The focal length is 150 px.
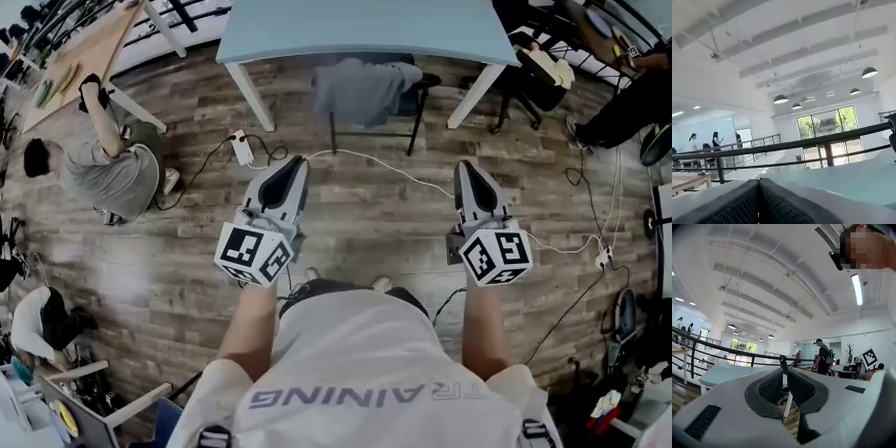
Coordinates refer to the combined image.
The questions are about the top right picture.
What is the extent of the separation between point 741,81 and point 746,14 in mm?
3218

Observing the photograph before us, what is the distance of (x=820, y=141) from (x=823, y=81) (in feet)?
18.330

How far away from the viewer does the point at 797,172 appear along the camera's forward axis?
1420mm

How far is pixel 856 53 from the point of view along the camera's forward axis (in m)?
5.886

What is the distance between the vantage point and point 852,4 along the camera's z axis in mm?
3381

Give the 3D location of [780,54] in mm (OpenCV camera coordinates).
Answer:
(-81, -2072, 5359)

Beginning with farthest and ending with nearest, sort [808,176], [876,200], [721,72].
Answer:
1. [721,72]
2. [808,176]
3. [876,200]

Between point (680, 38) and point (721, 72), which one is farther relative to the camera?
point (721, 72)

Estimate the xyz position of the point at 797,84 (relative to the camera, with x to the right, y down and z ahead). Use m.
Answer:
(0.607, -1.230, 6.844)

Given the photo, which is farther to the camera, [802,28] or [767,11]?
[802,28]

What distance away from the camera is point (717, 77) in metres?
4.718

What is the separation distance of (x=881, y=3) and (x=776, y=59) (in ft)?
12.346

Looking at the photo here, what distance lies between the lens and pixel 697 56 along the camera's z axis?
12.624 ft

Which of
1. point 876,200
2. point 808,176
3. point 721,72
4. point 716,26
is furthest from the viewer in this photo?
point 721,72

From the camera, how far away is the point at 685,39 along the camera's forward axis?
9.942 ft

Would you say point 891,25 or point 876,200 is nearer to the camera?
point 876,200

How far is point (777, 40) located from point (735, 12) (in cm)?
189.9

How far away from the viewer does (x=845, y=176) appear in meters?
1.072

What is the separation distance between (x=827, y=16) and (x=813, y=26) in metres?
0.577

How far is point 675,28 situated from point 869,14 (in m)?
5.092

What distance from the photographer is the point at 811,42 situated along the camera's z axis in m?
4.967

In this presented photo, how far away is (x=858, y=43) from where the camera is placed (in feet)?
16.728

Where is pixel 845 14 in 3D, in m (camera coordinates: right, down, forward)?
(1.662, -2.475, 3.511)
